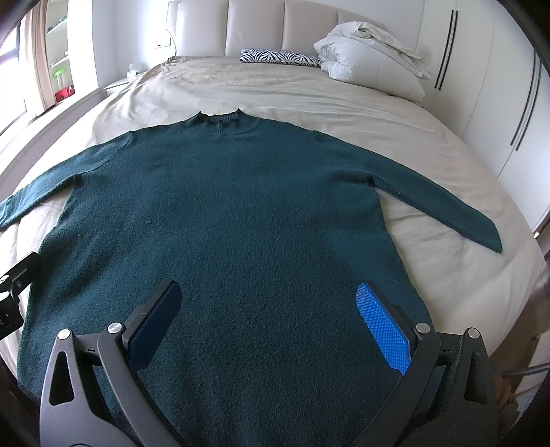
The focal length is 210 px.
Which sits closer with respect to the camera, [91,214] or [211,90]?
[91,214]

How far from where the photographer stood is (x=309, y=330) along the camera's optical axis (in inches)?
7.08

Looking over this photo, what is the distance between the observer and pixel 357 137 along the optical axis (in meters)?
0.466

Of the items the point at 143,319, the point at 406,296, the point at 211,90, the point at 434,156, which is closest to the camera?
the point at 143,319

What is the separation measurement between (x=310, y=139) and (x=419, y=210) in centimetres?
26.0

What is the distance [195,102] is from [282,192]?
456 mm

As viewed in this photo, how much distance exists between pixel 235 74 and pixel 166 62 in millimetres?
1101

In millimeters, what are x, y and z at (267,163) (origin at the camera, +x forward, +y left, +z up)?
(337, 9, 96)

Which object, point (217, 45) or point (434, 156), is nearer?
point (434, 156)

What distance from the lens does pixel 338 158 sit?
385mm

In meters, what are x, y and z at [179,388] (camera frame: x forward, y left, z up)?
(0.127, 0.078, -0.138)

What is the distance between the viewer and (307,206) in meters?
0.286

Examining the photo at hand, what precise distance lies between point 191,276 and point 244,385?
0.115 meters

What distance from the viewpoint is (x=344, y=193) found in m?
0.315

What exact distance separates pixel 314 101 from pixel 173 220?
60.0 centimetres

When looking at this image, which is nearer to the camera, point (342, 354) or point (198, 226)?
point (342, 354)

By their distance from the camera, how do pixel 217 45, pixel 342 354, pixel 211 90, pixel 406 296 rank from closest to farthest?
pixel 342 354 → pixel 406 296 → pixel 211 90 → pixel 217 45

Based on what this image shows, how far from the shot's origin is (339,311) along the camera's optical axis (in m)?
0.196

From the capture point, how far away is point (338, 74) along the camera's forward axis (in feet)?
3.027

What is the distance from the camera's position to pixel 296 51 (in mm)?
1231

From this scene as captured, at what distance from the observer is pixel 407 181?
36.1 cm

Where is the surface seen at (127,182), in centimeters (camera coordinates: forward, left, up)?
(27.6, 22.9, 6.4)

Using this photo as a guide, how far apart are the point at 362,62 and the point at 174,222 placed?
115.8cm
